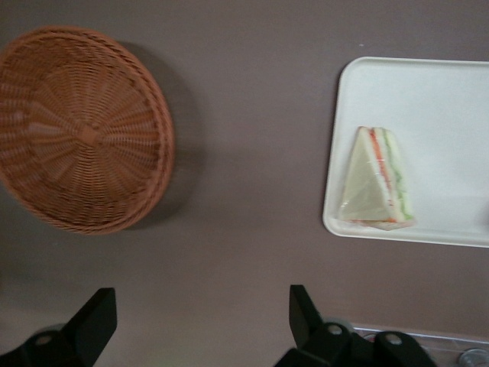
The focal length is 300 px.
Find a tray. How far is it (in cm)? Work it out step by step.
Position in the image: (432, 102)
Edges: (405, 240), (413, 60)
Span in the image = √((413 - 405)² + (240 - 60)²) = 180 px
Real span ≈ 26.8 cm
Depth = focal length · real span / span in the image = 300 · 26.8 / 180 = 44.7 cm
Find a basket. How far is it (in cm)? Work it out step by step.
Position in the image: (87, 138)
Edges: (87, 29), (87, 232)
Span in the image = 232 - 29 = 203 px
Real span ≈ 28.7 cm
Depth = focal length · real span / span in the image = 300 · 28.7 / 203 = 42.4 cm
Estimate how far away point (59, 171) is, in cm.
47.9
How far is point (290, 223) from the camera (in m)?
0.484
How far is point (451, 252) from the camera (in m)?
0.471
